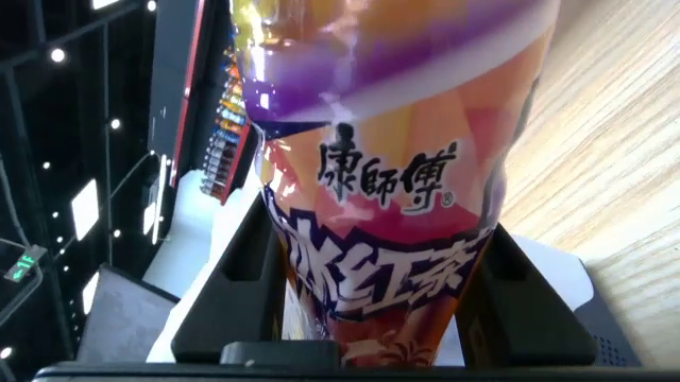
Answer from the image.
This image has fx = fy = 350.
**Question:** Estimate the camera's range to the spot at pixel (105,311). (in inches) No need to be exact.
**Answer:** Somewhere near 26 in.

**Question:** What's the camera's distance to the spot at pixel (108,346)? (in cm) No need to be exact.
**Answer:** The spot at pixel (108,346) sits about 70 cm away.

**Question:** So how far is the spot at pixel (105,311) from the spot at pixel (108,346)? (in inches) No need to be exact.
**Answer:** The distance is about 4 in.

